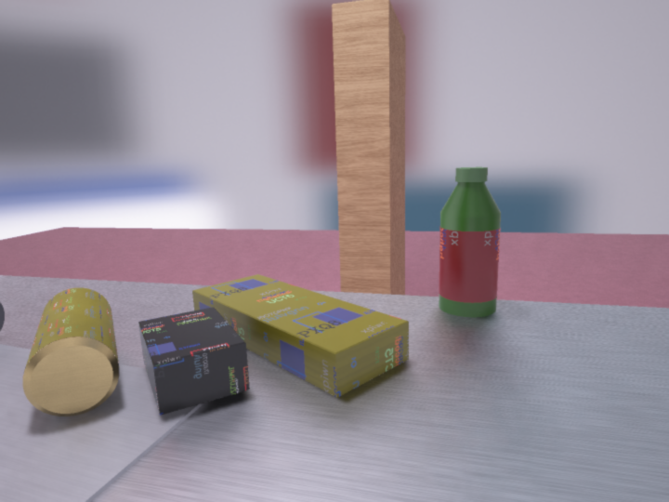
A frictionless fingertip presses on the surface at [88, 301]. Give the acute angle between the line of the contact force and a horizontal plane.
64 degrees.
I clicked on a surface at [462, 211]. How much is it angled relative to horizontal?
61 degrees.
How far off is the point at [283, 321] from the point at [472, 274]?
0.191 meters.
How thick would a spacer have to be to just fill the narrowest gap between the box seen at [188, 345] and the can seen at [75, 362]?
0.018 meters.
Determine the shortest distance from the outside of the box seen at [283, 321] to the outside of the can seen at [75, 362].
0.074 meters.
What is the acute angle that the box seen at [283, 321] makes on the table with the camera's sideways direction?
47 degrees.
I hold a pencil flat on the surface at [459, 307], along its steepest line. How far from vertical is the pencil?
0 degrees.
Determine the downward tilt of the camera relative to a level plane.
13 degrees.
